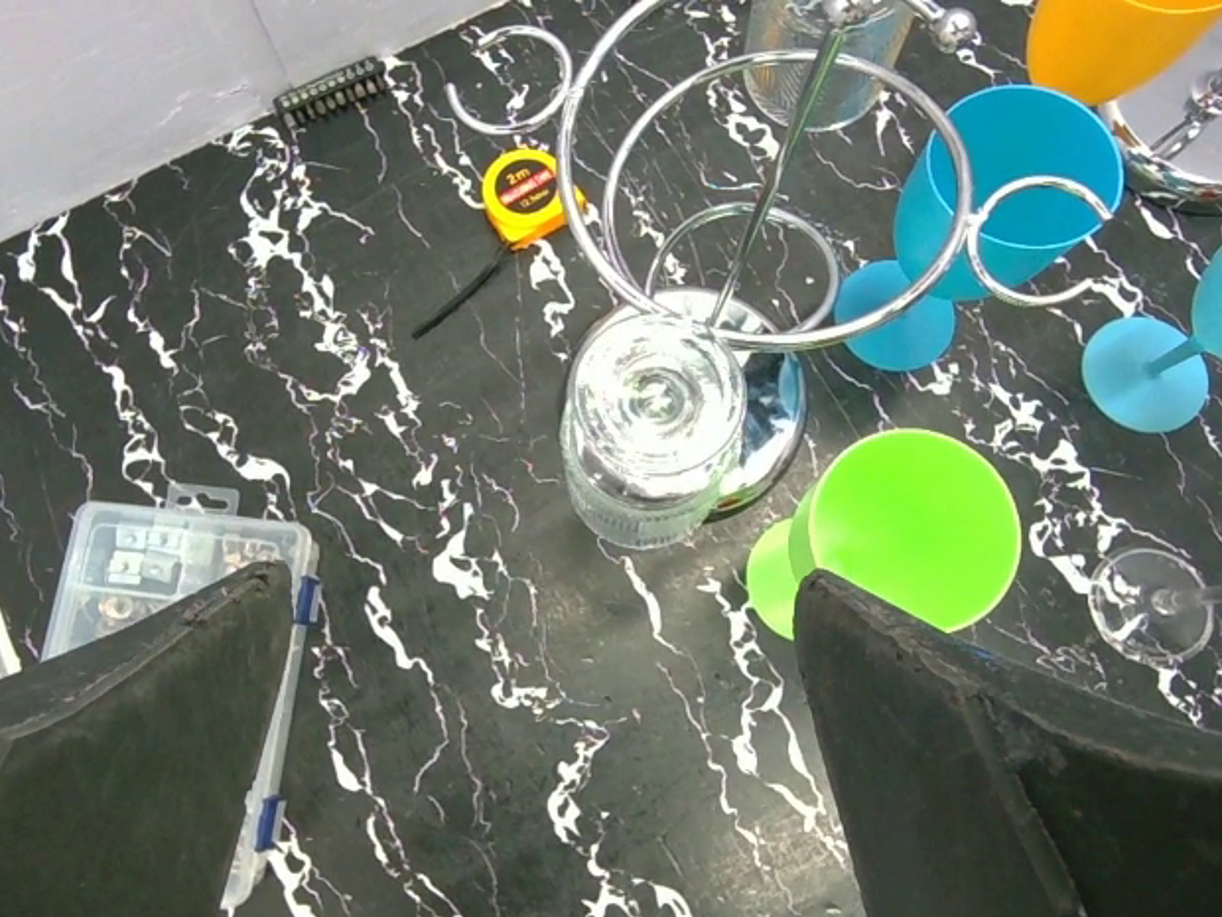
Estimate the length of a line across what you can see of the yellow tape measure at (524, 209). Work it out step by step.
Actual span: about 6.3 cm
Endpoints: (515, 150), (530, 244)
Span in pixels = sqrt((530 - 515)^2 + (244 - 150)^2) = 95 px
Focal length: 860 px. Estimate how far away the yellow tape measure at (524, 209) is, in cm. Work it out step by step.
Distance from the camera = focal length * actual span / span in pixels = 860 * 6.3 / 95 = 57.0 cm
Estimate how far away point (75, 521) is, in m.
0.480
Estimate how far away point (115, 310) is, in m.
0.557
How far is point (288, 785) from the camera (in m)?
0.481
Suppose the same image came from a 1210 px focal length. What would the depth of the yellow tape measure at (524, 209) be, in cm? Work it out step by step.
Distance from the camera = focal length * actual span / span in pixels = 1210 * 6.3 / 95 = 80.2 cm
